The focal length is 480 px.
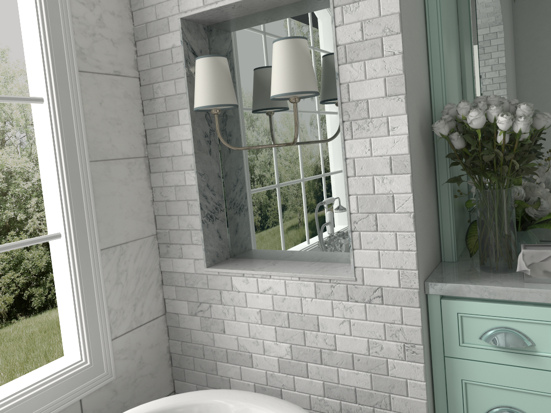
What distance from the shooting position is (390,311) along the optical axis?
171 cm

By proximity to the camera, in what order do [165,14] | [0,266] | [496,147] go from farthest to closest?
[0,266] > [165,14] > [496,147]

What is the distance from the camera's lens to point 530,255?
157cm

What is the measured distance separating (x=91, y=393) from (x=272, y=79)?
142 centimetres

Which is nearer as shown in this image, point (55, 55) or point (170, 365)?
point (55, 55)

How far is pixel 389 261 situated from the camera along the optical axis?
1687 mm

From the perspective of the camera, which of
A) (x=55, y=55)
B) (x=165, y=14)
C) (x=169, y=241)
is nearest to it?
(x=55, y=55)

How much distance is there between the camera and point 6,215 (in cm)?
675

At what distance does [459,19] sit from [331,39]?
28.5 inches

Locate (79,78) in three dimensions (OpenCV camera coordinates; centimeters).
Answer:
(-79, -43, 191)

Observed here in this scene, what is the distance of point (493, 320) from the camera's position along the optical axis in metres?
1.61

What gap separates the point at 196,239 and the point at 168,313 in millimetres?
426

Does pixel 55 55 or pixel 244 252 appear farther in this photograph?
pixel 244 252

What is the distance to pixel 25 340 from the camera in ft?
22.7

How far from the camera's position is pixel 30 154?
7105mm

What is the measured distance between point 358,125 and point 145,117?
1.03 meters

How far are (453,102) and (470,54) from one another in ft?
1.10

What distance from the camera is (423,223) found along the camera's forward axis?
5.68ft

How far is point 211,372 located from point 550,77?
1982 mm

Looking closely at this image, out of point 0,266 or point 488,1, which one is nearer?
point 488,1

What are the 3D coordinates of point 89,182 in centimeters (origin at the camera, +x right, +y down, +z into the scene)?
(-75, -2, 193)

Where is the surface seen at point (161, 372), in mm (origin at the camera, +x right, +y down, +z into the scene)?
(-537, 873, 2237)

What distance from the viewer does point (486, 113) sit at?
162 centimetres
